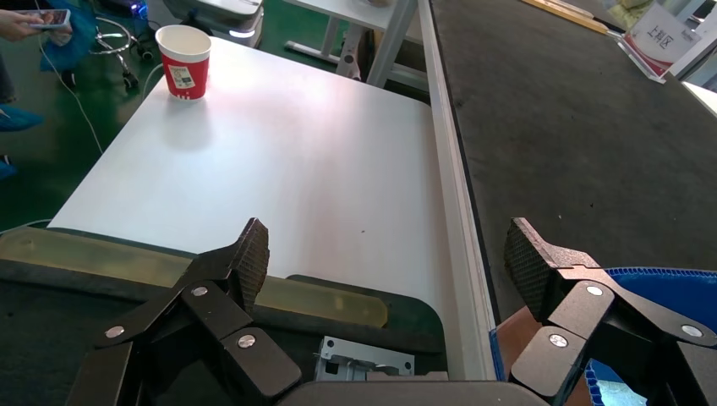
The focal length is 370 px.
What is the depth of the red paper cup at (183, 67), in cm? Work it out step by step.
True size ~ 12.4 cm
Edges: (183, 25), (183, 98)
Size in the image = 98 - 25 = 73 px
Depth = focal length * true size / size in the image = 370 * 12.4 / 73 = 62.8 cm
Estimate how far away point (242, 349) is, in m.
0.078
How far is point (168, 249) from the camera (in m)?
0.466
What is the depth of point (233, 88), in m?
0.733
